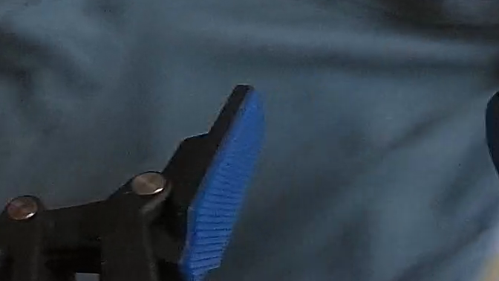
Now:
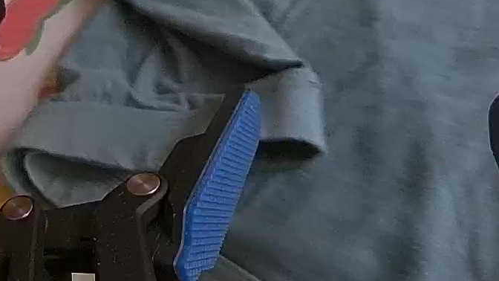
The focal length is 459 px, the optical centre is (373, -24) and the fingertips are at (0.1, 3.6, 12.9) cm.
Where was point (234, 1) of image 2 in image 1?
[5, 119]
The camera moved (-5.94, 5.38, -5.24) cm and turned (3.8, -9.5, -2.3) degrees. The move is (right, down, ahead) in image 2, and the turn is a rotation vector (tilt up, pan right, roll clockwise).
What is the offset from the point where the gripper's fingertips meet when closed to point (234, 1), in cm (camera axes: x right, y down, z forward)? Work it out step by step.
Same point in image 1: (5, 119)
Lens distortion: too large to triangulate
Depth by eye ≈ 21.7 cm
Right of the camera ≈ -6.8 cm
Down from the camera ≈ 1.2 cm
From the fingertips = (right, down, depth) − fingertips = (-6.8, 1.2, 21.7) − (0.1, 3.6, 12.9) = (-6.9, -2.4, 8.8) cm
Would the fingertips close on that exact spot? no
